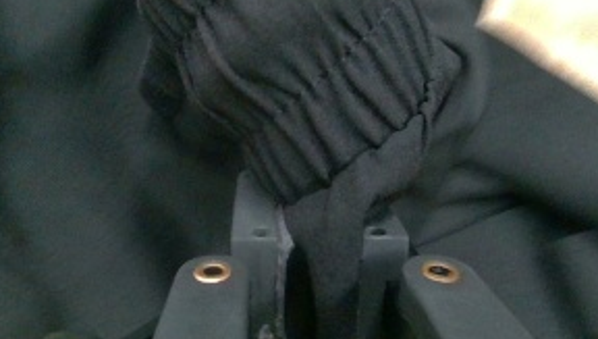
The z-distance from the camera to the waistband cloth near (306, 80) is 8.0 centimeters.
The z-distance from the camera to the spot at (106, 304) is 11.4 centimeters.
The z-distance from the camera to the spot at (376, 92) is 8.3 centimeters.
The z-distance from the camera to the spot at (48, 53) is 13.2 centimeters.
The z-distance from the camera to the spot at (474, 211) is 17.2 centimeters.
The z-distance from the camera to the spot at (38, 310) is 10.9 centimeters.
